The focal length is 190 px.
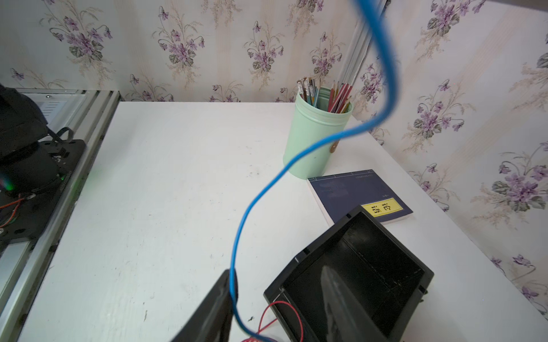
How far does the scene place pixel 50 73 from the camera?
47.3 centimetres

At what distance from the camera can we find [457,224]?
441 mm

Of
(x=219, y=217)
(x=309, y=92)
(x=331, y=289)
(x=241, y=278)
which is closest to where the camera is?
(x=331, y=289)

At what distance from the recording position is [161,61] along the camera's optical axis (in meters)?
0.522

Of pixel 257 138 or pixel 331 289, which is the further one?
pixel 257 138

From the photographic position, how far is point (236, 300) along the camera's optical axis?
0.320ft

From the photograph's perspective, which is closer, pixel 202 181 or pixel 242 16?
pixel 202 181

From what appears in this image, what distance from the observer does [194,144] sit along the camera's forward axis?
0.446m

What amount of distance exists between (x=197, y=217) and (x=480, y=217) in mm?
572

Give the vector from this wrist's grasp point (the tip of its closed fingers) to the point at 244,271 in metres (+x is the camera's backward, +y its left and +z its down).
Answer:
(-0.188, 0.047, 0.089)

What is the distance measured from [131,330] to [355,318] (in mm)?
279

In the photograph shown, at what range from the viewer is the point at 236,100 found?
65.7 cm

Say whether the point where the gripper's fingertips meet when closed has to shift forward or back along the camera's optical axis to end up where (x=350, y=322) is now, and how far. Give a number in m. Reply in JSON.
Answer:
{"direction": "back", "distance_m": 0.032}

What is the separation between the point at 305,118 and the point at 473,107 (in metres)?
0.378

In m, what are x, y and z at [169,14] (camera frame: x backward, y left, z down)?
(-0.465, 0.258, -0.352)

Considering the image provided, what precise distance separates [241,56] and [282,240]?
507mm

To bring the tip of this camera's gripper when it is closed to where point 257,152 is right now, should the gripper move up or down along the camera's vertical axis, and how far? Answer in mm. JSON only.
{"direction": "up", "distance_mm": 89}

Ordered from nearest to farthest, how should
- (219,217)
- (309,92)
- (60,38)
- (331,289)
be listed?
(331,289), (219,217), (309,92), (60,38)

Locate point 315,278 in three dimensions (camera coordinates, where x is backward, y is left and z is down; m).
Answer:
(-0.289, -0.060, 0.152)

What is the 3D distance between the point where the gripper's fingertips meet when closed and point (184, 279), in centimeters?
22.9

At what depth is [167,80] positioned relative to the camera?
0.555m

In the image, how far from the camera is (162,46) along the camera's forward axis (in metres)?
0.502

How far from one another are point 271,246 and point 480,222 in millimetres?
450

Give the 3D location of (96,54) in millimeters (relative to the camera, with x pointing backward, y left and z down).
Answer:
(-473, 444, -266)

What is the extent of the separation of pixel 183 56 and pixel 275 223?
19.54 inches

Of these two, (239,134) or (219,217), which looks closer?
(219,217)

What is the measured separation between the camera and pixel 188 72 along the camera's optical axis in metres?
0.558
